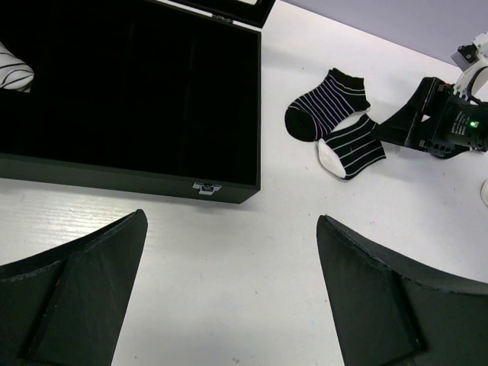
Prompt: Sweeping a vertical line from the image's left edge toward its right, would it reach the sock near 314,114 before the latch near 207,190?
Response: no

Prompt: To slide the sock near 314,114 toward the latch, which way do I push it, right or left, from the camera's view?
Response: left

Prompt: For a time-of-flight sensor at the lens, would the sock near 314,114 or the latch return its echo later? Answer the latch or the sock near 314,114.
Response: the sock

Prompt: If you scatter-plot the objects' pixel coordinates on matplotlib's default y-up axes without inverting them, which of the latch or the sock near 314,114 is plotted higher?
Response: the latch

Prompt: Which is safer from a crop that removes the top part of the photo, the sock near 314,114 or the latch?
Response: the latch

